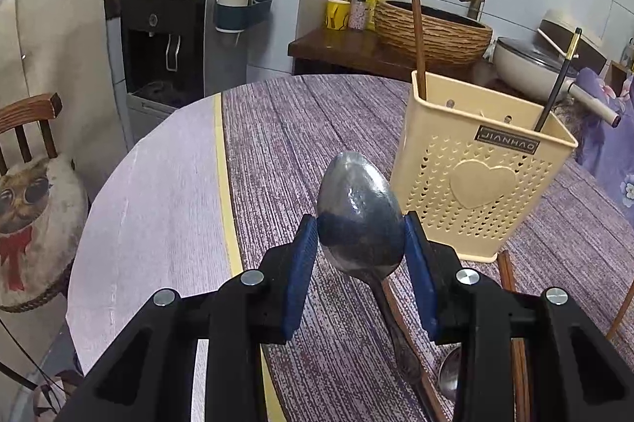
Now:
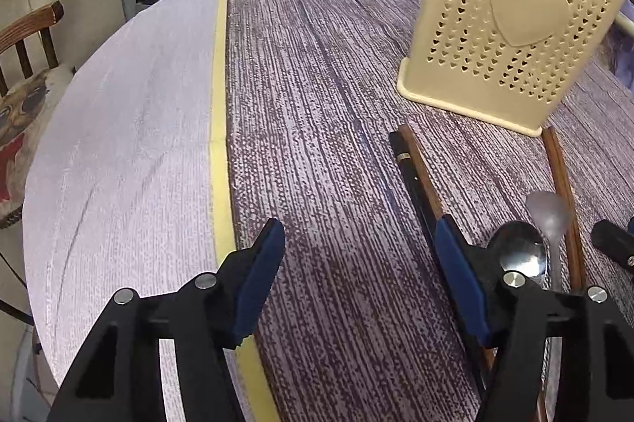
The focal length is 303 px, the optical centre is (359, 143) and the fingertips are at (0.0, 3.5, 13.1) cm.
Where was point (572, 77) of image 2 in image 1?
[520, 219]
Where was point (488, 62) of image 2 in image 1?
[448, 219]
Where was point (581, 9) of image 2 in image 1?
[526, 174]
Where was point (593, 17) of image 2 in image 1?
[538, 178]
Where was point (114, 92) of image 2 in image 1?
[136, 234]
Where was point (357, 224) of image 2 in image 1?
[352, 354]
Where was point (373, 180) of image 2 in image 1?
[361, 322]
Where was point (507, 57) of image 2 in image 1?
[464, 215]
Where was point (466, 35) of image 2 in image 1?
[430, 203]
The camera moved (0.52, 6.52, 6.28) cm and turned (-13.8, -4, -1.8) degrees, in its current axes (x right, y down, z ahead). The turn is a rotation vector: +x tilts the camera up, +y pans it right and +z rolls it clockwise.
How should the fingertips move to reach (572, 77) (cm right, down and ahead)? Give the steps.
In image 1: (520, 219)
Lens distortion: too large to triangulate
Depth ≈ 18.0 cm
Right of the camera ≈ 15.8 cm
Down from the camera ≈ -4.9 cm
From the fingertips = (right, down, depth) − fingertips = (15.8, -4.9, 18.0) − (0.0, 3.5, 13.1) = (15.8, -8.4, 4.9) cm
Would the fingertips close on that exact spot? no
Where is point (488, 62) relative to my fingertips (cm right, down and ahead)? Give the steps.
In image 1: (448, 219)
Lens distortion: too large to triangulate
Depth ≈ 19.2 cm
Right of the camera ≈ 8.9 cm
Down from the camera ≈ -5.6 cm
From the fingertips = (right, down, depth) − fingertips = (8.9, -5.6, 19.2) − (0.0, 3.5, 13.1) = (8.9, -9.1, 6.1) cm
Would the fingertips close on that exact spot? no
